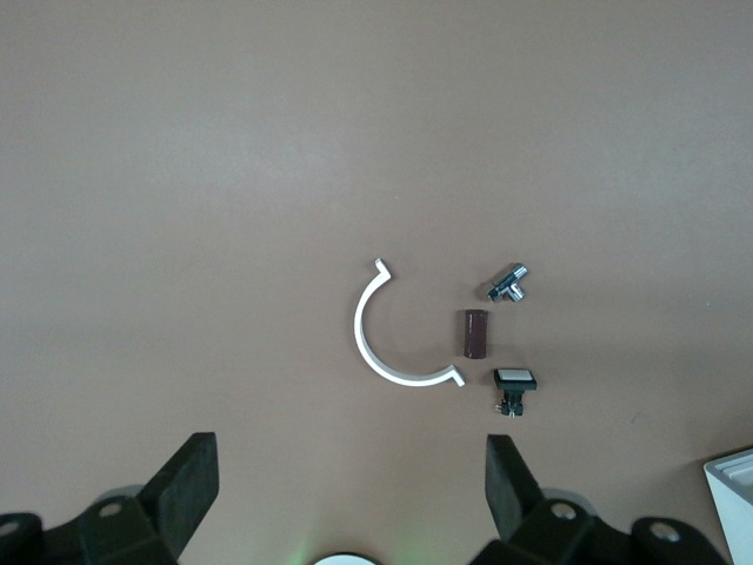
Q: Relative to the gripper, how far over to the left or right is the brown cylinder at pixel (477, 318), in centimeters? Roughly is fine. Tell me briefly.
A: Close to 13cm right.
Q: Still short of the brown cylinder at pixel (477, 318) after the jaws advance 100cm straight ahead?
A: No
